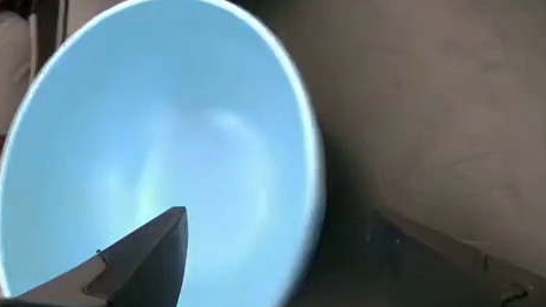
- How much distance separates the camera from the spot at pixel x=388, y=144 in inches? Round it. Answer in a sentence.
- Along the camera's viewing axis, the spot at pixel x=388, y=144 is 7 in out.
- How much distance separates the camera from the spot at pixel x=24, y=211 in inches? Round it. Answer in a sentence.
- Along the camera's viewing axis, the spot at pixel x=24, y=211 is 6 in out.
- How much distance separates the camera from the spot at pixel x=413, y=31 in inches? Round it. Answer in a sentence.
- Along the camera's viewing axis, the spot at pixel x=413, y=31 is 7 in out.
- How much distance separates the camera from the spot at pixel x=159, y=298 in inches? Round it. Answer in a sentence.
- Along the camera's viewing axis, the spot at pixel x=159, y=298 is 3 in out.
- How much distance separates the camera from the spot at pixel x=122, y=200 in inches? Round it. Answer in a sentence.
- Along the camera's viewing axis, the spot at pixel x=122, y=200 is 8 in out.
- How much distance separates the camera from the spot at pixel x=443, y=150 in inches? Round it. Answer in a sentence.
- Along the camera's viewing axis, the spot at pixel x=443, y=150 is 7 in out.
